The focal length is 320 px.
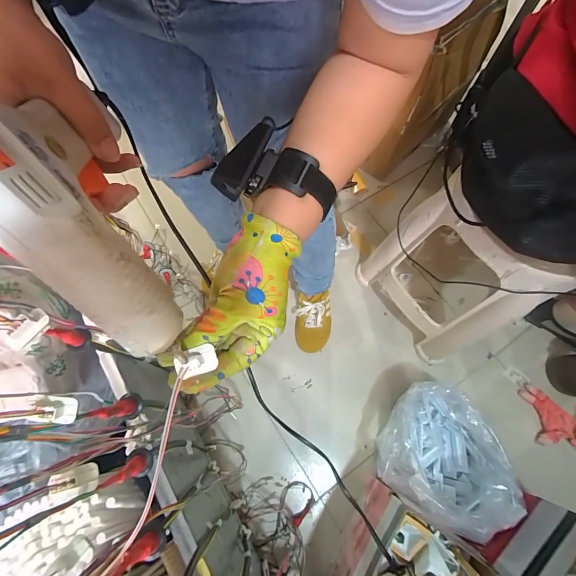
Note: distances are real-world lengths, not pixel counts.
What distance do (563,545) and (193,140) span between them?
93.6cm

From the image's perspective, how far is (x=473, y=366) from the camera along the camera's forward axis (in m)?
0.892

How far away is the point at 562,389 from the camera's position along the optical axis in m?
0.889

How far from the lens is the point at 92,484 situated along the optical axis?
0.885 feet

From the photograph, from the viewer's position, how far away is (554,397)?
87.6cm

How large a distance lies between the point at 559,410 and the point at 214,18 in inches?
45.16

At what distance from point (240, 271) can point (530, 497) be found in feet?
2.659

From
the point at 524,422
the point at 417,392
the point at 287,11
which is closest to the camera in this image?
the point at 287,11

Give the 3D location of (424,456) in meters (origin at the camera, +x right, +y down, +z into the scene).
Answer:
(0.300, 0.369, 0.691)

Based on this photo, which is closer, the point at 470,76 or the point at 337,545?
the point at 337,545

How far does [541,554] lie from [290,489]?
49.1 cm

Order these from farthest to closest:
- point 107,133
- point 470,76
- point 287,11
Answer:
point 470,76 > point 287,11 > point 107,133

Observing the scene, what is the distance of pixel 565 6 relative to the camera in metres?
0.380

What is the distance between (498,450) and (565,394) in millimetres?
387

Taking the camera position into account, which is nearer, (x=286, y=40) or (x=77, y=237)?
(x=77, y=237)

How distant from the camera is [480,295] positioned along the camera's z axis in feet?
3.098

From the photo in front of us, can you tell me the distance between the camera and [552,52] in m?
0.387

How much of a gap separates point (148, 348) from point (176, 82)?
37.9cm

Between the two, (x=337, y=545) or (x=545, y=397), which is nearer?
(x=337, y=545)

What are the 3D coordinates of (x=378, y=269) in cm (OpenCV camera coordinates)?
(24.0, -5.1, 84.1)

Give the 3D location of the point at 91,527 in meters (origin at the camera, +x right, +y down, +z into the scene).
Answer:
(-0.247, 0.301, 0.396)

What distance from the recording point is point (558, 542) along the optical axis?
1.841 ft

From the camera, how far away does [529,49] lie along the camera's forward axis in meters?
0.413
